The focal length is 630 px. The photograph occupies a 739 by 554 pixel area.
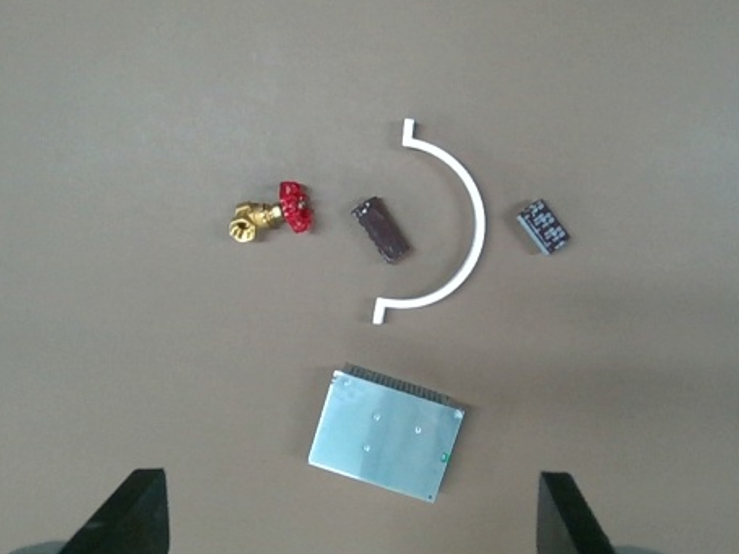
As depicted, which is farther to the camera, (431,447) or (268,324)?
(268,324)

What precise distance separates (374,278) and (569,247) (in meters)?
0.194

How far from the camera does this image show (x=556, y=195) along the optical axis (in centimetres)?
60.4

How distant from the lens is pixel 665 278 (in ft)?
1.979

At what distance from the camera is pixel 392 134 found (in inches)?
24.11

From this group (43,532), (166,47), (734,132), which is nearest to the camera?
(734,132)

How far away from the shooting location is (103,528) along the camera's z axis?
12.4cm

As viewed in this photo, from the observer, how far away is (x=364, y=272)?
0.631m

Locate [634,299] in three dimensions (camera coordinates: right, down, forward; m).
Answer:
(0.260, 0.022, 0.609)

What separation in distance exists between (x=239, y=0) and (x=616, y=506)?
63.0 cm

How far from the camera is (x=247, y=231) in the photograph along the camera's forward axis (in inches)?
23.83

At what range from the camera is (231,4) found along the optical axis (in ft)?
2.010

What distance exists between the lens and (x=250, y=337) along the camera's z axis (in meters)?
0.650

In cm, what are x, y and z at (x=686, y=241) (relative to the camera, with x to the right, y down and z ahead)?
(30.7, -3.5, 59.7)

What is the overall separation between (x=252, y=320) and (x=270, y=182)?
0.141 metres

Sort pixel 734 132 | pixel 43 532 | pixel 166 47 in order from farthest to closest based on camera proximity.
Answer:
1. pixel 43 532
2. pixel 166 47
3. pixel 734 132

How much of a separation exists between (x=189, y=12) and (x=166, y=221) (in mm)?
207

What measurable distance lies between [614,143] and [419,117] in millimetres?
189

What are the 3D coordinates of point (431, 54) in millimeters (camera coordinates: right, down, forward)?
(59, -214, 600)

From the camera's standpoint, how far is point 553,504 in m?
0.135

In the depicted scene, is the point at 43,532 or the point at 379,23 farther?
the point at 43,532

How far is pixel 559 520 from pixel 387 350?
512 millimetres
